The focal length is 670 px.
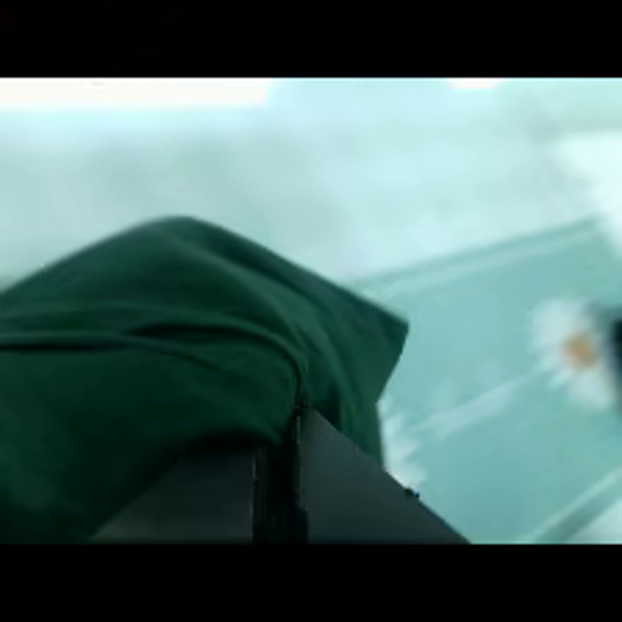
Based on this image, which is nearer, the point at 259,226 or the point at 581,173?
the point at 259,226

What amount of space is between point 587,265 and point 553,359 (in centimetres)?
12.6

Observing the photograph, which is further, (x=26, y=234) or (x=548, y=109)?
(x=548, y=109)

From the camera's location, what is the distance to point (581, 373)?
0.592 meters

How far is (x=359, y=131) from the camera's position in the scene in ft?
1.820

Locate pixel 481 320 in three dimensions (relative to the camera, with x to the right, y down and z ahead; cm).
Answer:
(15.8, -0.1, 55.0)

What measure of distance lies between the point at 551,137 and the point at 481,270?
0.219m

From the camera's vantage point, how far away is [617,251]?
0.682 meters

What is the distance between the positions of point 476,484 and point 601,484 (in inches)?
5.62

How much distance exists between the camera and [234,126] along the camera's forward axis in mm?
496

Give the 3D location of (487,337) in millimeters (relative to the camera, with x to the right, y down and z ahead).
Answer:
(162, 13, 548)

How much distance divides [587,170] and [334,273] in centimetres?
37.7

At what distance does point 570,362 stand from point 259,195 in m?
0.315

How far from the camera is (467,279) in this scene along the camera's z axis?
21.98 inches

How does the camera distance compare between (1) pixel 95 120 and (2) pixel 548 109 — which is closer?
(1) pixel 95 120

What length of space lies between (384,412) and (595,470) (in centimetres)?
21.7

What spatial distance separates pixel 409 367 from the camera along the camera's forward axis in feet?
1.629

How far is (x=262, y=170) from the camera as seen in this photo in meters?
0.496

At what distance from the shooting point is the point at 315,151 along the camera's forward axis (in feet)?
1.725

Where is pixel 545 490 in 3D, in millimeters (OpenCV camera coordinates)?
(201, 132, 524)

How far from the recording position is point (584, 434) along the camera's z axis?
1.863 feet
